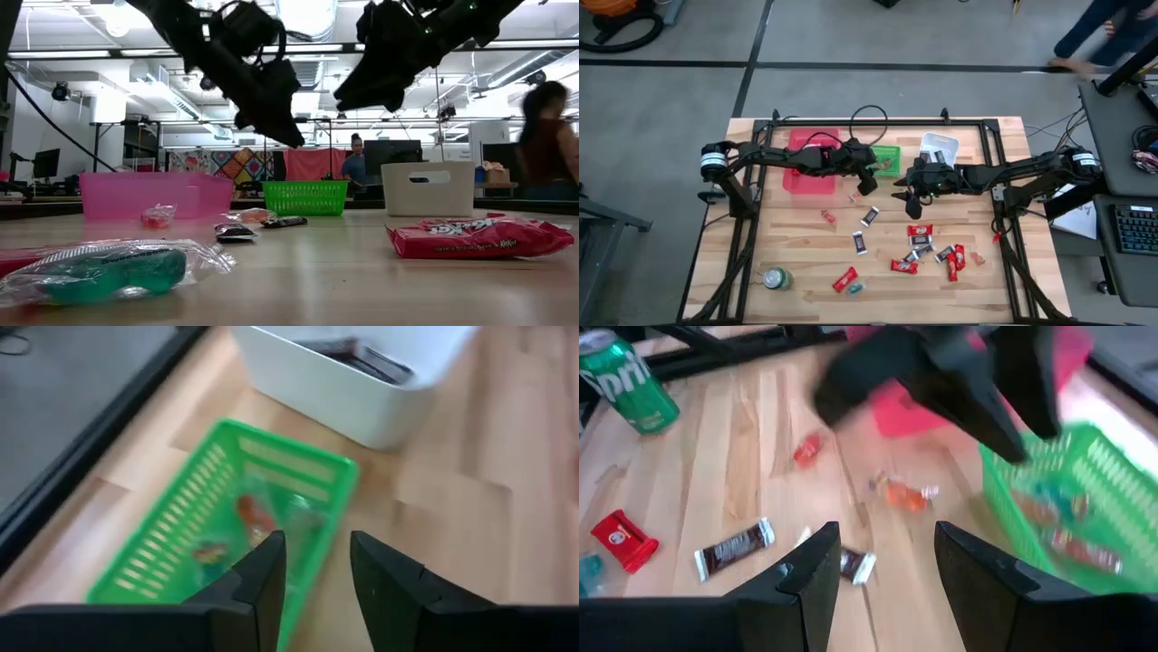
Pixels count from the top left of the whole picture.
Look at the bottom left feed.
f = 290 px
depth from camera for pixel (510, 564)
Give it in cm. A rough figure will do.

About 21cm from the camera.

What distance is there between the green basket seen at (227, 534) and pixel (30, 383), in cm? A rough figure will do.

Approximately 187cm.

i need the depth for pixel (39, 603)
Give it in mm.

219mm or so.

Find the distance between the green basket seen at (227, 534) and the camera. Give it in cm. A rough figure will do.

That's 23cm.

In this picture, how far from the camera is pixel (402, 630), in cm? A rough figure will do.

Depth: 7cm.

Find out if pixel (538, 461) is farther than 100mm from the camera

yes

